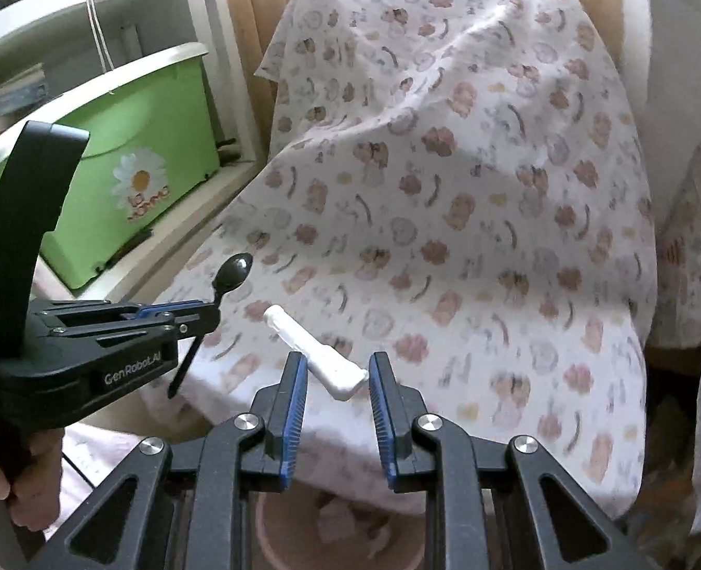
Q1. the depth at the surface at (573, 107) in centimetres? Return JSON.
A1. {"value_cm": 24.6}

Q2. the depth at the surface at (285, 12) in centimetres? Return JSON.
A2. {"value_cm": 38.9}

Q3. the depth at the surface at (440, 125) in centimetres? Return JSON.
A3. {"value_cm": 27.5}

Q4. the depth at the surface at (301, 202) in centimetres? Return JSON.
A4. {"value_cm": 38.1}

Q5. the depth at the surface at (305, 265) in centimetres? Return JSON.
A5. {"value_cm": 38.7}

